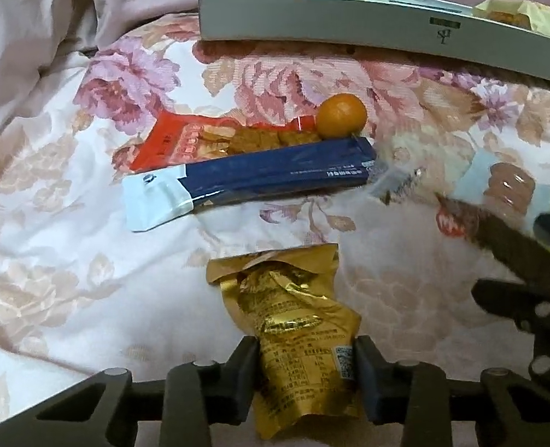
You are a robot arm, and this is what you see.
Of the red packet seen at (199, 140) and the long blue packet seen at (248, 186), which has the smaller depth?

the long blue packet

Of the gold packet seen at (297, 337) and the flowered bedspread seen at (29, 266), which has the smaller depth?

the gold packet

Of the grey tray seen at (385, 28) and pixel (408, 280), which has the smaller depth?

pixel (408, 280)

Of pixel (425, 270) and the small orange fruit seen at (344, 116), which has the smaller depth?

pixel (425, 270)

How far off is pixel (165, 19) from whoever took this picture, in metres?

0.391 m

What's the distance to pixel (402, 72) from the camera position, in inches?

11.8 in

